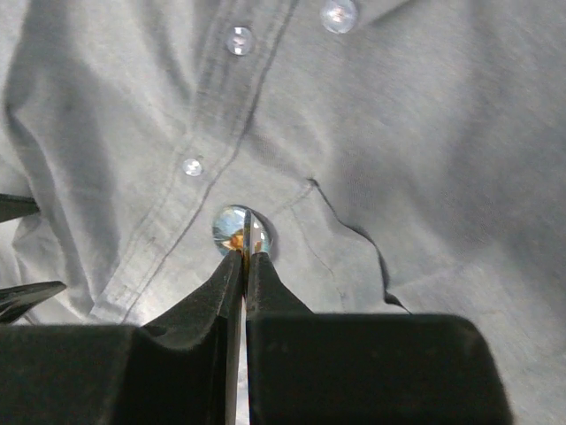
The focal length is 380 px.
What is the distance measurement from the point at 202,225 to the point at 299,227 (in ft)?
0.227

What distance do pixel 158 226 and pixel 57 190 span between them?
106 millimetres

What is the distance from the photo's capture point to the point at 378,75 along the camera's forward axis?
0.525 feet

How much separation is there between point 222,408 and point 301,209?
150mm

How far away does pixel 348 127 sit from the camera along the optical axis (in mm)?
176

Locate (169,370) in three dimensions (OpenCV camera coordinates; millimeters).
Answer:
(-13, 18, 43)

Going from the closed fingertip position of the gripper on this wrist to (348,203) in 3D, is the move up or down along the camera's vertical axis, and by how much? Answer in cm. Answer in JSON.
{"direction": "up", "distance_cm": 2.3}

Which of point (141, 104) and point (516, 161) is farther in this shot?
point (141, 104)

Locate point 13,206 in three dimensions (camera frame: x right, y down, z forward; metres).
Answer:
(-0.237, -0.005, 0.324)

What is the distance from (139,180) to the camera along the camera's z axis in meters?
0.254

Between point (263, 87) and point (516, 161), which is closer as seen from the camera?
point (516, 161)

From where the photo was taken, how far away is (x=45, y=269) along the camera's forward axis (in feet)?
1.214

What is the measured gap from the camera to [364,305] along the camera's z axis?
0.726 ft

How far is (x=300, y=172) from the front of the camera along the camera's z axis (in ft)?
0.656

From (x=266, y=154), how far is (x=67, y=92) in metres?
0.144

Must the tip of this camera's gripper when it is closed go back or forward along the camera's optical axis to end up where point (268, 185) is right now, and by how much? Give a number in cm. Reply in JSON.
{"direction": "forward", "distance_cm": 6.5}

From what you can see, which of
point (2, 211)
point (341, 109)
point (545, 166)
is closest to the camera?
point (545, 166)

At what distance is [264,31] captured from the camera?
0.568 ft

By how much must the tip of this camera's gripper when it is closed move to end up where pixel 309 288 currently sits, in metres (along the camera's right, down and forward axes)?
(0.029, 0.028, 0.086)

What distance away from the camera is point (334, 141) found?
18.3 cm

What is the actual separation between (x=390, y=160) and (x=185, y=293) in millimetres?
185

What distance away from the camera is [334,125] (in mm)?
179

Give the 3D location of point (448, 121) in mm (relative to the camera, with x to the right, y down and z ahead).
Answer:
(66, -36, 156)

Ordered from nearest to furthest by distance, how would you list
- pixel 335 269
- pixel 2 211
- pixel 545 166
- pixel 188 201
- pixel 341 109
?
pixel 545 166, pixel 341 109, pixel 335 269, pixel 188 201, pixel 2 211

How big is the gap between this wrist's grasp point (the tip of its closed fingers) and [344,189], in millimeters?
68

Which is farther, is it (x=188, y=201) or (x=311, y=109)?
(x=188, y=201)

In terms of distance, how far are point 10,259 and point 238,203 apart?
0.355 metres
